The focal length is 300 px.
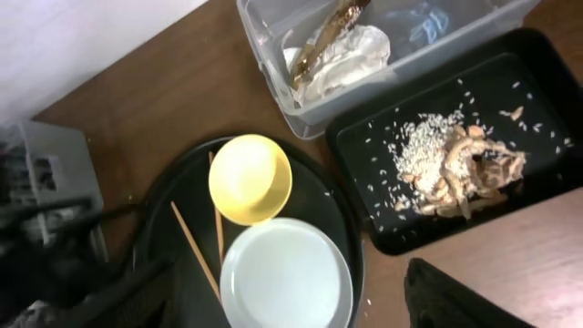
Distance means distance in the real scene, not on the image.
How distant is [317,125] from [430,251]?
22.1cm

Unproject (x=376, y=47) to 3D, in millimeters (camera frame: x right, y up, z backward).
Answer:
(118, 155, -397)

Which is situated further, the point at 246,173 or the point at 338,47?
the point at 246,173

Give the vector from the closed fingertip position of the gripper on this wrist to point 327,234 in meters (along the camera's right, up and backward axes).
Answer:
(0.053, -0.063, -0.309)

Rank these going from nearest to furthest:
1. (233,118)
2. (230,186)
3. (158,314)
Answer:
1. (158,314)
2. (230,186)
3. (233,118)

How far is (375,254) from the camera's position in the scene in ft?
1.27

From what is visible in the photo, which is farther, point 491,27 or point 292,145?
point 292,145

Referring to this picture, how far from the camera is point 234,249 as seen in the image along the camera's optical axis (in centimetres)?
42.1

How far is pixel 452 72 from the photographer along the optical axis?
38.4 centimetres

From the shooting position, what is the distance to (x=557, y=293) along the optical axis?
32.8 cm

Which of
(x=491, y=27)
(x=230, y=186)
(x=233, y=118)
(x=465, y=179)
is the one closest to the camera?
(x=491, y=27)

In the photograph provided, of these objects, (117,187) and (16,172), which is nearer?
(16,172)

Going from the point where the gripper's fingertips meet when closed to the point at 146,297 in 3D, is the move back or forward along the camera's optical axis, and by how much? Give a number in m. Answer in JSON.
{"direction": "back", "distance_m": 0.018}

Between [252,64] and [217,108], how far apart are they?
0.302 ft

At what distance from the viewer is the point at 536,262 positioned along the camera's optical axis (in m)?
0.34

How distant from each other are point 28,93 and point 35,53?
110 millimetres

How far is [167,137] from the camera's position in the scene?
19.82 inches

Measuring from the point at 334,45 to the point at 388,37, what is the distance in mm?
80

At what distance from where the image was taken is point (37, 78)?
523 mm

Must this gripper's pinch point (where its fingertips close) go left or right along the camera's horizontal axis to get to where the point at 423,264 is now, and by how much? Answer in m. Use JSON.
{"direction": "right", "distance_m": 0.039}

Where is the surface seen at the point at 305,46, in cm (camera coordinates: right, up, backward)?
(2.4, 16.8, -42.3)

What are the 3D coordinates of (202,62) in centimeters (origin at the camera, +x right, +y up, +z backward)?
(-14.7, 17.2, -50.3)

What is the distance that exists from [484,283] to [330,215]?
199mm

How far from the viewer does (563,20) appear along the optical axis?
1.180ft

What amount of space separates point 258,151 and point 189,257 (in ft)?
0.66

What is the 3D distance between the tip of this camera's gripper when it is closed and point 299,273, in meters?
0.33

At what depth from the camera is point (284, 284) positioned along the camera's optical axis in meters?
0.41
